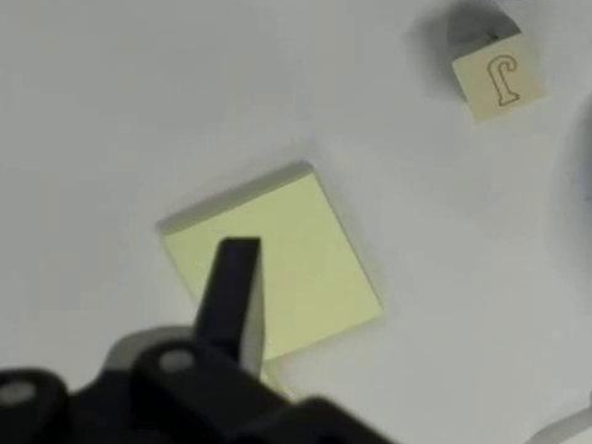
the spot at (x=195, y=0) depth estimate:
38 centimetres
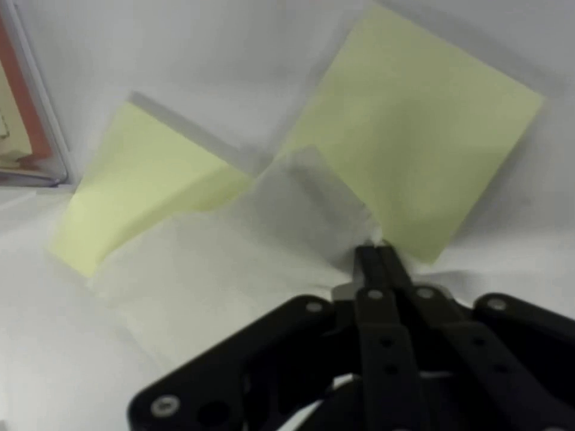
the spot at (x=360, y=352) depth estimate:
9 centimetres
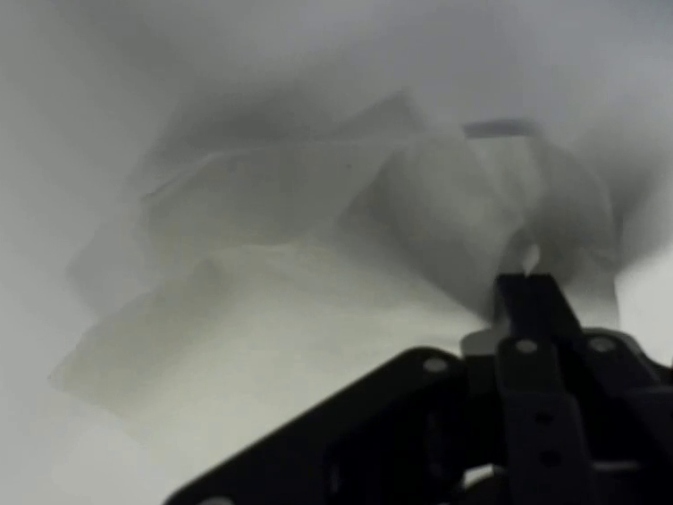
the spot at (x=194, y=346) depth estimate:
19 centimetres
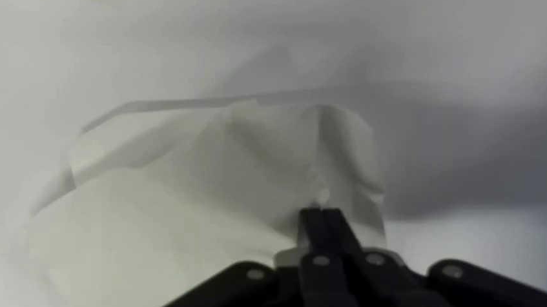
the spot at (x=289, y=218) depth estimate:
17 centimetres
